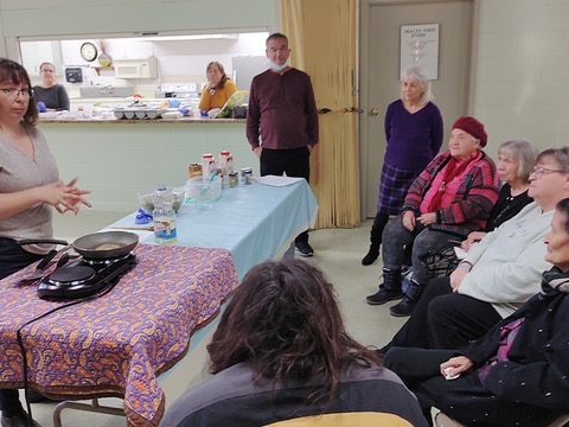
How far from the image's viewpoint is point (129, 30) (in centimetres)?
512

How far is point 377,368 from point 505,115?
12.8 feet

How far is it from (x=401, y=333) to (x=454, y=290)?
0.96 ft

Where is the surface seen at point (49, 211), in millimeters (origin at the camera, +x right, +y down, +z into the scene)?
(-939, -7, 2219)

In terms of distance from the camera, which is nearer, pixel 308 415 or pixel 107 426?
pixel 308 415

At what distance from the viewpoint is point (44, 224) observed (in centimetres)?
219

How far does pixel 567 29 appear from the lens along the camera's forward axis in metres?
4.23

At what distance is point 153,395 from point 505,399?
3.13ft

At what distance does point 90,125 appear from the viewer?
17.9 feet

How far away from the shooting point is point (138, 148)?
5404 mm

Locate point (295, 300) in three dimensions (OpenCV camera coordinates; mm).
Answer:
(21, 167, 1070)

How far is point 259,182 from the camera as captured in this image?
3.46 m

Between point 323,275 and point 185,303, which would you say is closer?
point 323,275

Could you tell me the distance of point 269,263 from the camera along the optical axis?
117 cm

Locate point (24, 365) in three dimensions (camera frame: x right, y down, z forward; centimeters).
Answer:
(-71, 42, 152)

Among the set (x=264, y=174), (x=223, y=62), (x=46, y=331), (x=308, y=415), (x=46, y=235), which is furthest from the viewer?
(x=223, y=62)

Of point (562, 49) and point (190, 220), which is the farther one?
point (562, 49)

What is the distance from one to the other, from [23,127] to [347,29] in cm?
298

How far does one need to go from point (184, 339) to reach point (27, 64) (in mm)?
7273

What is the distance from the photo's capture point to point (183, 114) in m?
5.34

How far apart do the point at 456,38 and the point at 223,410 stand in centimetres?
429

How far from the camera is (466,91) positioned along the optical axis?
4.69 m

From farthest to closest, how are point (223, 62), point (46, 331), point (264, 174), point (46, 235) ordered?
1. point (223, 62)
2. point (264, 174)
3. point (46, 235)
4. point (46, 331)
